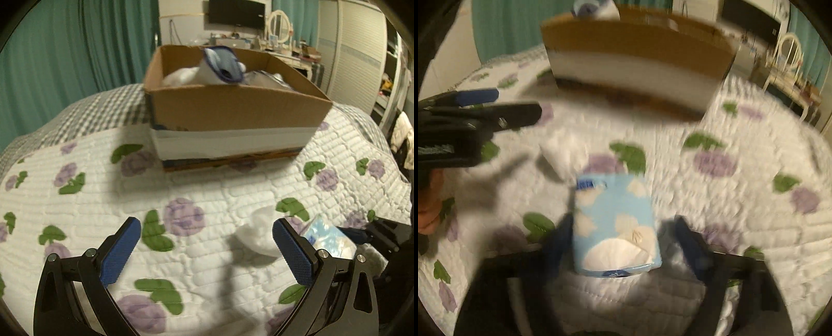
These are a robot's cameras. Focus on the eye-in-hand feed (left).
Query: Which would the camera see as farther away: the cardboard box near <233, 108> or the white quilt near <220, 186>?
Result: white quilt
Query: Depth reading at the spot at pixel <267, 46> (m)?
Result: 1.338
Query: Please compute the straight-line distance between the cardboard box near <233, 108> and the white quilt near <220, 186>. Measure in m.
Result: 0.093
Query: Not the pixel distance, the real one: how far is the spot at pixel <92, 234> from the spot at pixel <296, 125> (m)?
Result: 0.258
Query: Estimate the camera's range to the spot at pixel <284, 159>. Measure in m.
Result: 0.219
